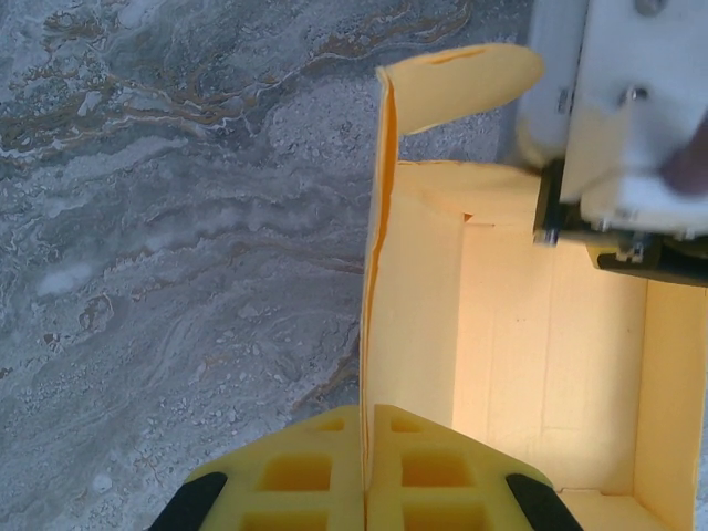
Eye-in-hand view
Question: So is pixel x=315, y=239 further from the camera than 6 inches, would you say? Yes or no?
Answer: yes

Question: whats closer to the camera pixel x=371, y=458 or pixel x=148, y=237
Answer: pixel x=371, y=458

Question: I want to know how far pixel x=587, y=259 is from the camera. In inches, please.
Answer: 9

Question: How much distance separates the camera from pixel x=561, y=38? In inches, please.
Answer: 3

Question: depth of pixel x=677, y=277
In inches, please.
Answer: 5

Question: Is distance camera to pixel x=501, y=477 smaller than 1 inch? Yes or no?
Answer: no

